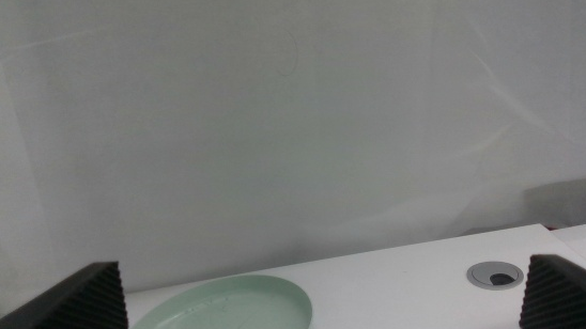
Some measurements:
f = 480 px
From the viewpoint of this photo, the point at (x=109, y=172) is 22.9 inches away.
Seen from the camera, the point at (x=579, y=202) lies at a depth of 25.9 inches.
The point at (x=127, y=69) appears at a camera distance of 21.8 inches.
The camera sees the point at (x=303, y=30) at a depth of 21.9 inches.
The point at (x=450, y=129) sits 24.2 inches from the camera.
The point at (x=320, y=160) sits 23.7 inches from the camera.
